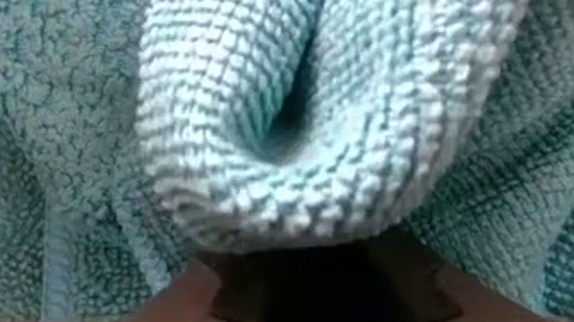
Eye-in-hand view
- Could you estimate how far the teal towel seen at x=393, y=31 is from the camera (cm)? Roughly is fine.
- About 7 cm
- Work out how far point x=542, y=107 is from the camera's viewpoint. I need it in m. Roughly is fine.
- About 0.08 m
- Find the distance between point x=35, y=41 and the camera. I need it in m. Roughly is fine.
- About 0.10 m
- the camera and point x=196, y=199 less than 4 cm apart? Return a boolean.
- False
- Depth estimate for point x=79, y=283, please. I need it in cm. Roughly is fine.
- About 11 cm
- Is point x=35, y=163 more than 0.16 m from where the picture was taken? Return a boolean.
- False
